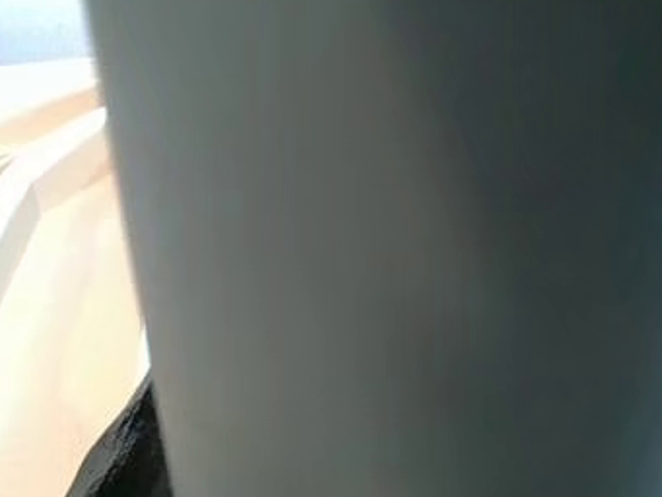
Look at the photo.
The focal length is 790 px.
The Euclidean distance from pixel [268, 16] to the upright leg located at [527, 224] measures 2.2 cm.
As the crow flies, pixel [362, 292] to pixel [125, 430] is 3.2 cm.
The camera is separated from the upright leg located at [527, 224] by 4.9 cm.
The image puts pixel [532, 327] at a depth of 5.1 cm.
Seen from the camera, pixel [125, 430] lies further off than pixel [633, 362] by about 2.2 cm.
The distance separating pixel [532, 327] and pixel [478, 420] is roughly 0.8 cm.
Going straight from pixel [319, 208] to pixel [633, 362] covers 2.3 cm.
